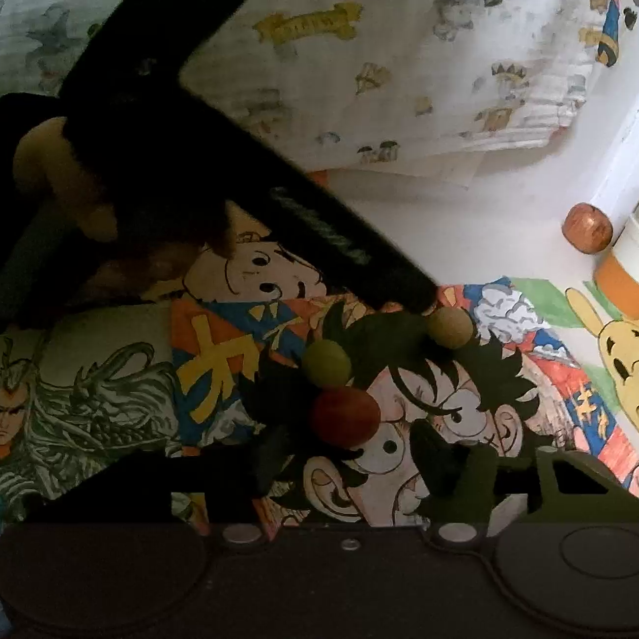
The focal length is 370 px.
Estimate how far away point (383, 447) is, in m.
0.181
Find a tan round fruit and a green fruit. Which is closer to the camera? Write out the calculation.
Tan round fruit: at (450, 328), depth: about 22.2 cm
Green fruit: at (327, 363), depth: about 18.7 cm
Comparison: 18.7 < 22.2
Closer to the camera: green fruit
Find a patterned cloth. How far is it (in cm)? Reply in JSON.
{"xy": [395, 89], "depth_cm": 24.6}
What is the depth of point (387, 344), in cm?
22.7
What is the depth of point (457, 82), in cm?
24.3
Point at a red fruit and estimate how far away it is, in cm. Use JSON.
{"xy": [345, 417], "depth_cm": 16.5}
